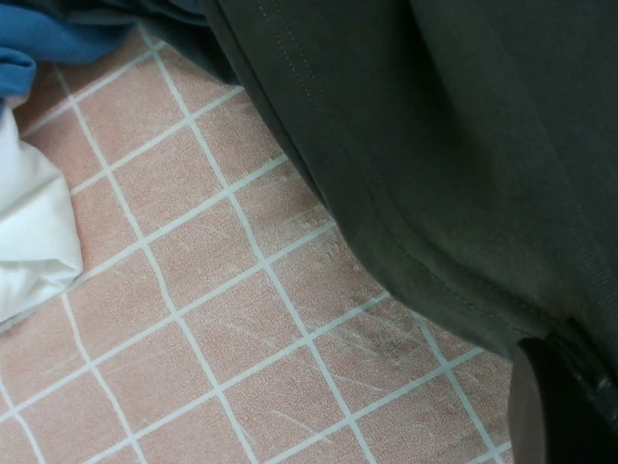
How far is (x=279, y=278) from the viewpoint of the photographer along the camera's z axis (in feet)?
0.878

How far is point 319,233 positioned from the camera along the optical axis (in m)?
0.264

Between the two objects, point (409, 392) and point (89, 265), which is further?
point (89, 265)

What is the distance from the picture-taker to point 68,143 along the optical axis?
29.9 centimetres

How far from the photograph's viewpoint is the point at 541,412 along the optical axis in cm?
9.0

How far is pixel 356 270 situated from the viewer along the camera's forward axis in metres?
0.259

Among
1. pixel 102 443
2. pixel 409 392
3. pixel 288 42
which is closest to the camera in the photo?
pixel 288 42

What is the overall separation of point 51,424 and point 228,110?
0.173 m

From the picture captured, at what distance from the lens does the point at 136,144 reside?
0.290 metres

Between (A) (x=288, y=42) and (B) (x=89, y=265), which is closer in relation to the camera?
(A) (x=288, y=42)

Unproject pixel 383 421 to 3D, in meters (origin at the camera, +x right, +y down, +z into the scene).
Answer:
(0.033, 0.083, 0.251)

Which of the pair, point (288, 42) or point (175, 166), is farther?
point (175, 166)

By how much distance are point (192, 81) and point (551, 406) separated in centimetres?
23.9

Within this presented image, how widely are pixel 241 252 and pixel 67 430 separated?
121 mm

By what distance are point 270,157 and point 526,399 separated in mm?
191

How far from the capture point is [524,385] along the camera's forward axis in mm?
106

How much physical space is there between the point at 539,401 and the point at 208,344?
20.1cm

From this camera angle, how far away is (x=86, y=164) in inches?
11.63

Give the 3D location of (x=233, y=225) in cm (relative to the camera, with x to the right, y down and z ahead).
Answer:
(-3.5, -0.3, 27.5)

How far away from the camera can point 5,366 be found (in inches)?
11.73

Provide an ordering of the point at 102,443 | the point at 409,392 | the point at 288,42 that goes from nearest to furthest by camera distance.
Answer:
the point at 288,42, the point at 409,392, the point at 102,443

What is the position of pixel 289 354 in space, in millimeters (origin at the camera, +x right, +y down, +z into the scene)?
(-9, 56, 264)

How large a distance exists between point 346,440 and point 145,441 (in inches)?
3.76
